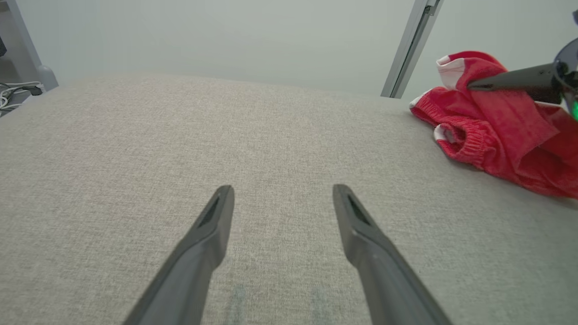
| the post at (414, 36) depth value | 65 centimetres |
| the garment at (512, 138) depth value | 24 centimetres |
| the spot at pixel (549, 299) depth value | 16 centimetres |
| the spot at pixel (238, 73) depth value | 72 centimetres |
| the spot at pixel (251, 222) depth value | 18 centimetres |
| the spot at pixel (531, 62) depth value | 66 centimetres |
